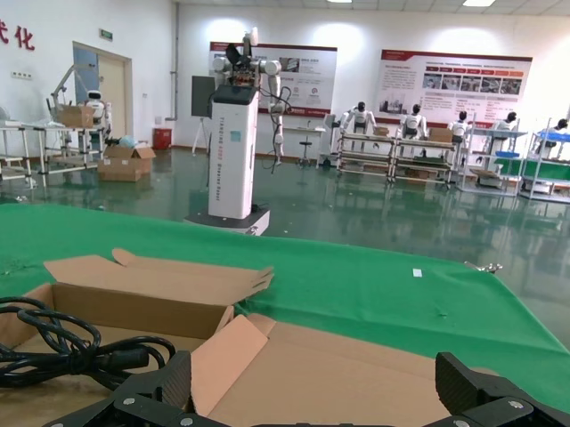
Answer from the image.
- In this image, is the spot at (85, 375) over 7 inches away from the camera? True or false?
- True
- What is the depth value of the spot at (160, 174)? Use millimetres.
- 5119 millimetres
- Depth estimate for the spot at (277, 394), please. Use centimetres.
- 35.4 centimetres
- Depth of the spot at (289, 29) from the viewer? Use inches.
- 244.7 inches
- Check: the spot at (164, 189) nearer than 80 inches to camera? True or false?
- False
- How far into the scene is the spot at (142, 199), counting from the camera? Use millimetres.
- 3928 millimetres
